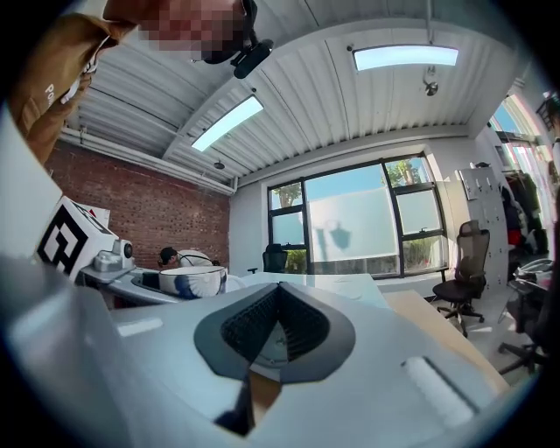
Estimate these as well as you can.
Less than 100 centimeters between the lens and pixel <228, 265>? no
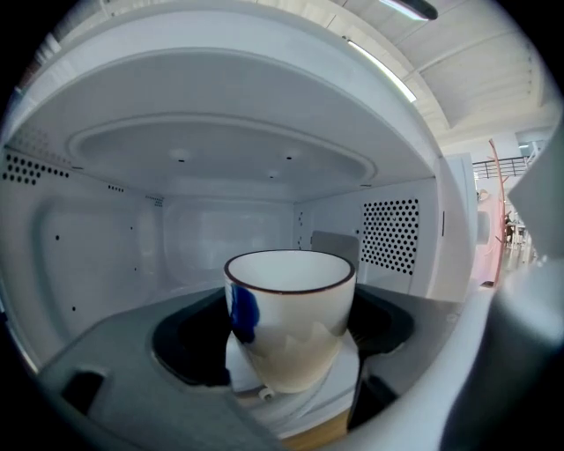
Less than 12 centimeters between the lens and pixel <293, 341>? yes
